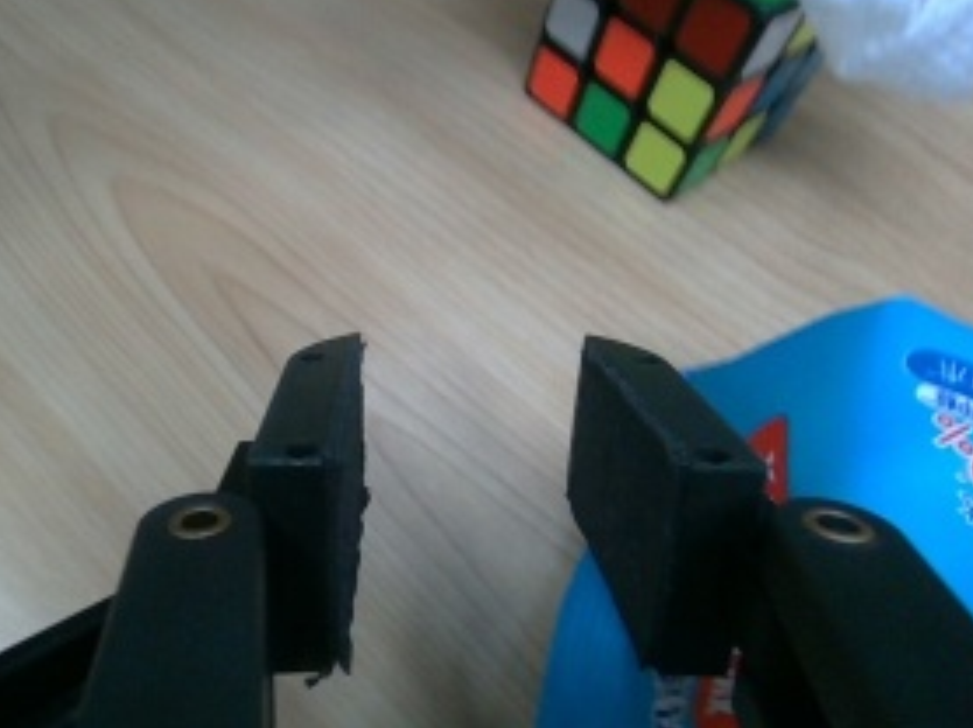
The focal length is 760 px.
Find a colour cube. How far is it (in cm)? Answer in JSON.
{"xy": [677, 61], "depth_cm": 18.3}
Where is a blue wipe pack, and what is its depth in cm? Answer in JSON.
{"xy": [908, 421], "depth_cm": 10.3}
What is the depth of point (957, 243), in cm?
21.1
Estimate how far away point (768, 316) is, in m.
0.188
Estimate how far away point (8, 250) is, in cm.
17.2
